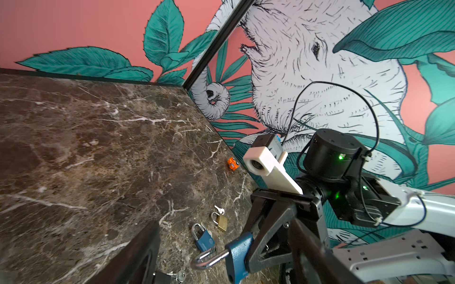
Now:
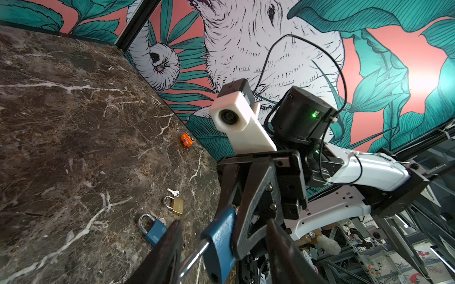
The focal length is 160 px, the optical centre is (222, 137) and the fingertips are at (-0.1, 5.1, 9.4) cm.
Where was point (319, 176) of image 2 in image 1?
[365, 215]
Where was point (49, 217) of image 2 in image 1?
[138, 211]
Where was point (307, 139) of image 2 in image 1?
[342, 178]
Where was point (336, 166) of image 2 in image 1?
[390, 206]
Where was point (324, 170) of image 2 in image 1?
[373, 209]
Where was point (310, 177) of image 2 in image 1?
[352, 216]
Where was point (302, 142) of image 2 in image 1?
[337, 181]
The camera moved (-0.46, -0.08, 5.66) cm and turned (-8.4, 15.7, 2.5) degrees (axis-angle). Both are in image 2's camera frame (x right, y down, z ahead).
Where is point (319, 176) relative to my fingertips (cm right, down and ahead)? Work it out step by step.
Match in image 1: (365, 215)
Lens distortion: small
With the camera's turn undone = (365, 215) rotated by (8.4, -15.7, -2.5) degrees = (298, 173)
Shift in x = 298 - 319 = -21 px
Pixels from centre = 298 - 222 = 76 px
Depth = (focal length * move right - pixels from centre * move ahead) / shift = (160 * (-0.46) - 76 * 5.66) / (-21) = (-73.6 - 430.16) / (-21) = -503.76 / (-21) = 24.0 cm
Right of the camera: about 14.6 cm
Down from the camera: about 5.6 cm
From the fingertips = (right, down, depth) - fingertips = (14.6, 5.6, 24.0) - (-0.1, 5.1, 9.4) = (14.7, 0.5, 14.6) cm
Is that point where the fingertips would close? no
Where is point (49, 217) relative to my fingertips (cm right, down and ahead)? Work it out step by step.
Match in image 1: (138, 211)
Lens distortion: small
With the camera's turn undone = (138, 211) rotated by (8.4, -15.7, -2.5) degrees = (83, 201)
Shift in x = 83 - 49 = 34 px
Pixels from centre = 83 - 222 = -139 px
Depth = (focal length * move right - pixels from centre * move ahead) / shift = (160 * (-0.46) - (-139) * 5.66) / 34 = (-73.6 - (-786.74)) / 34 = 713.14 / 34 = 21.0 cm
Right of the camera: about -22.8 cm
Down from the camera: about 10.0 cm
From the fingertips = (right, down, depth) - fingertips = (-22.8, 10.0, 21.0) - (-0.1, 5.1, 9.4) = (-22.7, 4.9, 11.6) cm
Is that point where the fingertips would close? no
